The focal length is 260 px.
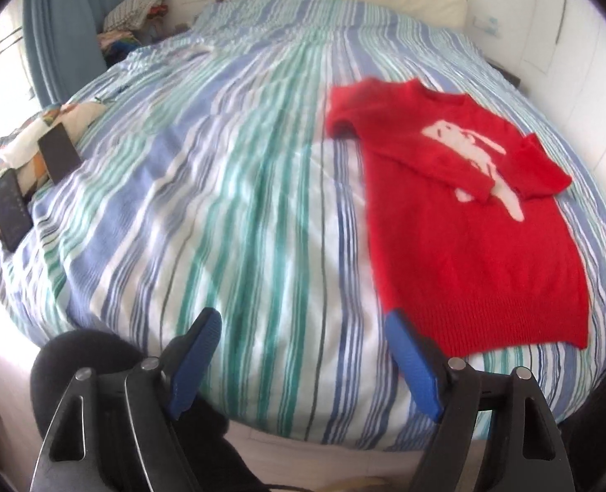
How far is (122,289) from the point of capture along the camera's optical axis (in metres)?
0.16

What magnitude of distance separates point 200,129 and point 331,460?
2.555ft

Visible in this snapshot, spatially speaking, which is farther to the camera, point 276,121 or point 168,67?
point 168,67

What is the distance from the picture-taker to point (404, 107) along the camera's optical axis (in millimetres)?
351

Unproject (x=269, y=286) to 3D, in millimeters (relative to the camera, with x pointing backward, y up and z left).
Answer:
(-185, -30, 24)

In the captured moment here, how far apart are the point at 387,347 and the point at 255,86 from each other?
443mm

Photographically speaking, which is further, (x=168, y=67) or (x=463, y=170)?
(x=168, y=67)

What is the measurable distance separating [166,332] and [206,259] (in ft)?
0.21

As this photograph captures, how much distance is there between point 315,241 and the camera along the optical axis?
0.688 ft

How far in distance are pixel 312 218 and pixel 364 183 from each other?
7.2 cm

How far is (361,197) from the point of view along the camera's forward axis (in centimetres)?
23.9

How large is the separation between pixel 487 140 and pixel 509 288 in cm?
30.1

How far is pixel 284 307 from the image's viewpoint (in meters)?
0.17

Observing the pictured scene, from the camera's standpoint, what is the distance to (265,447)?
0.50 meters

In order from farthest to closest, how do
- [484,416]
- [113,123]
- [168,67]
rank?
[168,67], [113,123], [484,416]

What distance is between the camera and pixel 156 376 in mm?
63

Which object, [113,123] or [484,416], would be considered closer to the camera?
[484,416]

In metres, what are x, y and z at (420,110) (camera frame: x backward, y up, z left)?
(-0.357, 0.230, -0.200)

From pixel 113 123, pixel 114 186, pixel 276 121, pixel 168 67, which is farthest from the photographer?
pixel 168 67

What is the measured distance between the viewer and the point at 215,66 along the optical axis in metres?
0.48

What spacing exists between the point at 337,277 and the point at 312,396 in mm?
90

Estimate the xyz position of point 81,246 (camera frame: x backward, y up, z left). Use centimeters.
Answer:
(-19.0, -0.1, 22.7)

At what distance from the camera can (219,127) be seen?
311 millimetres
